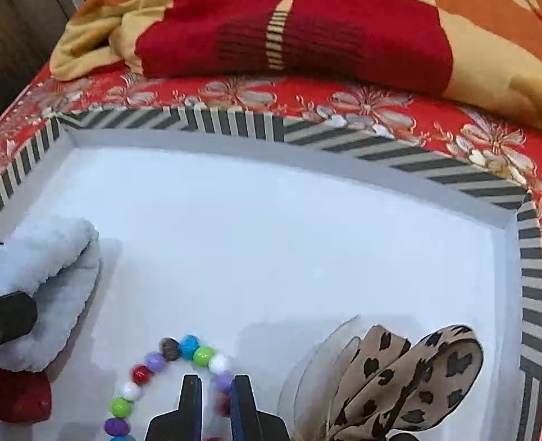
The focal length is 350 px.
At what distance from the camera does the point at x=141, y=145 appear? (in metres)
0.233 m
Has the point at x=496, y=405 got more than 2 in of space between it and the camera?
Yes
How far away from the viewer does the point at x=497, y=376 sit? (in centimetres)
12.9 cm
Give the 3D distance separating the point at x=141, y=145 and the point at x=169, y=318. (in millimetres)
135 mm
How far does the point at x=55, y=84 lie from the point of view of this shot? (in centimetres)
35.9 cm
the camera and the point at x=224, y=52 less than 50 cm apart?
Yes
